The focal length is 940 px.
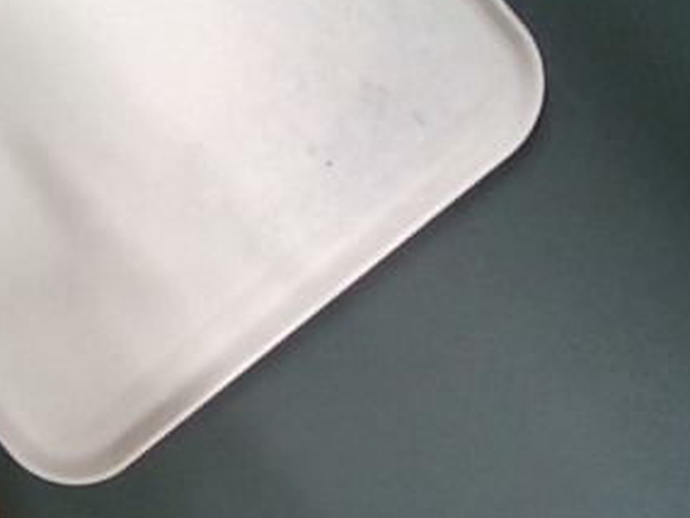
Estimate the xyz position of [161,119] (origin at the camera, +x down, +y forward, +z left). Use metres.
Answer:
(-0.056, 0.373, 0.075)

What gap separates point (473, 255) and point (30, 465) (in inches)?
8.10

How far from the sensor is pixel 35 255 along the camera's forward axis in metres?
0.379

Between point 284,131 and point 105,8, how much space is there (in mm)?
88

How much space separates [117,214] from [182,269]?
0.035 metres

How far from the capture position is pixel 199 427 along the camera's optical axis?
390 mm

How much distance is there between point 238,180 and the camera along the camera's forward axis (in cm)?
37.7

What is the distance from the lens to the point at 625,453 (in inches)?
15.48

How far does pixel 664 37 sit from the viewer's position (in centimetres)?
37.3

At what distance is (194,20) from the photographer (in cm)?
36.9

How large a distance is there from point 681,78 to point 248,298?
19.1 cm

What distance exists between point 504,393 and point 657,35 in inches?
6.03

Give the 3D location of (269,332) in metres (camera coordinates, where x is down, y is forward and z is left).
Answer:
(0.030, 0.384, 0.031)

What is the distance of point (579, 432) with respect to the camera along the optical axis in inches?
15.43

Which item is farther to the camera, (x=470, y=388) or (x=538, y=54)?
(x=470, y=388)

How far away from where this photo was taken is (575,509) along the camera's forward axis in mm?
396

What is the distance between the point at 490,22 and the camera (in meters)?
0.370

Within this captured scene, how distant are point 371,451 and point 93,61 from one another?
0.197m

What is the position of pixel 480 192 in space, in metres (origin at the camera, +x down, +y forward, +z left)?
(-0.027, 0.379, -0.053)
